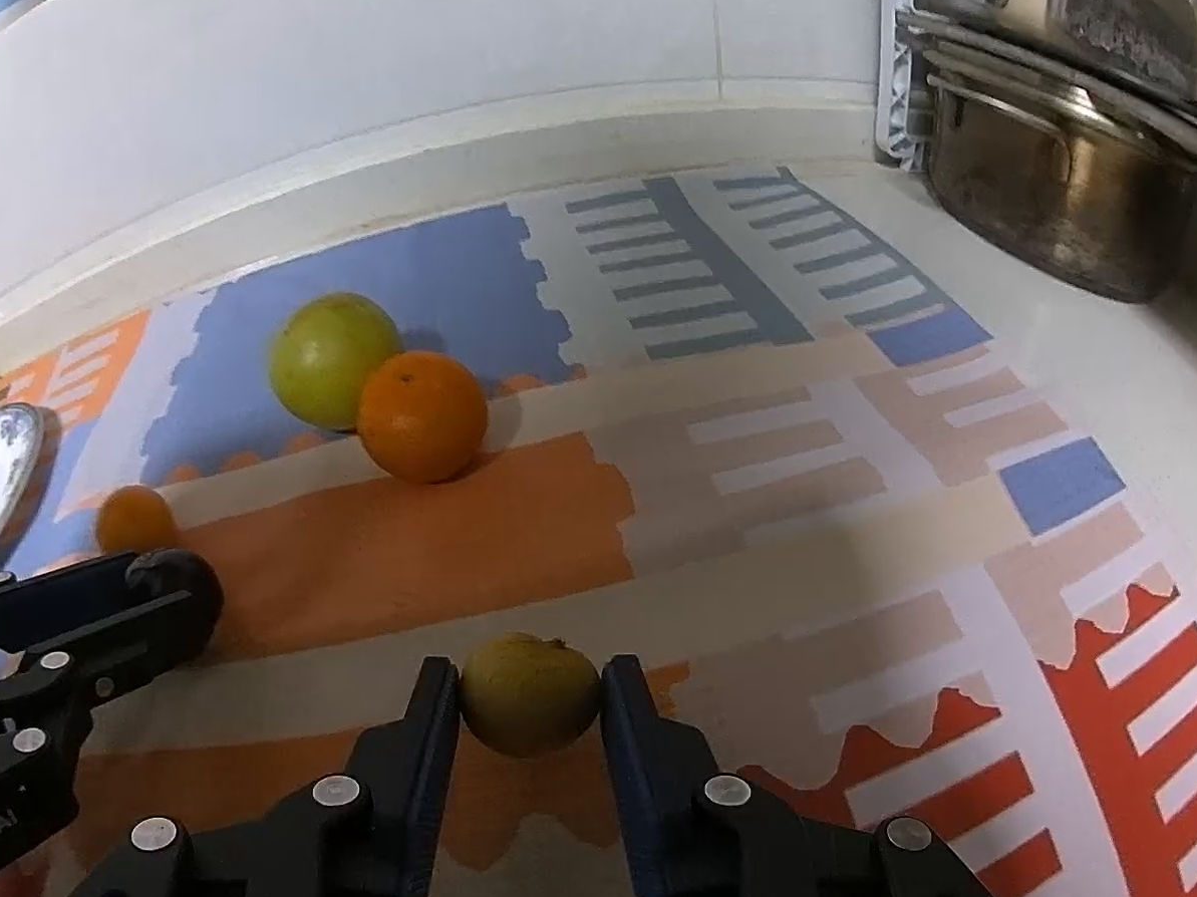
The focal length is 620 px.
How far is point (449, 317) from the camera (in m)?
0.259
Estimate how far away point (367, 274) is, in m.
0.303
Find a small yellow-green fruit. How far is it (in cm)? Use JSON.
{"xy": [529, 693], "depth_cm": 11.0}
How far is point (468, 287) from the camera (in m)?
0.275
